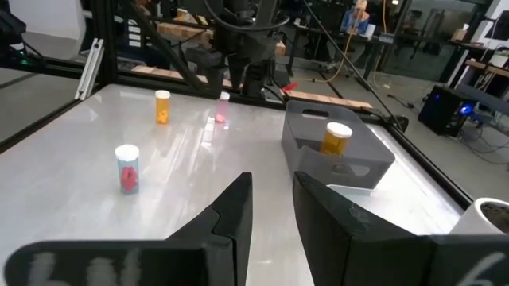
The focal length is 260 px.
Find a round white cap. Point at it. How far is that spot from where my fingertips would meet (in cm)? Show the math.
Where the fingertips would meet: pixel (278, 186), depth ≈ 10.9 cm
Round white cap: pixel (126, 151), depth ≈ 31.1 cm
Forward = object depth − fingertip depth = 31.1 − 10.9 = 20.2 cm
Right of the fingertips ≈ -16.3 cm
Down from the fingertips ≈ -0.7 cm
Distance = √(forward² + right² + down²) = √(20.2² + (-16.3)² + (-0.7)²) = 26.0 cm
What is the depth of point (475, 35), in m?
3.549
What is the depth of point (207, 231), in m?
0.062
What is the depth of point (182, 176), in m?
0.383
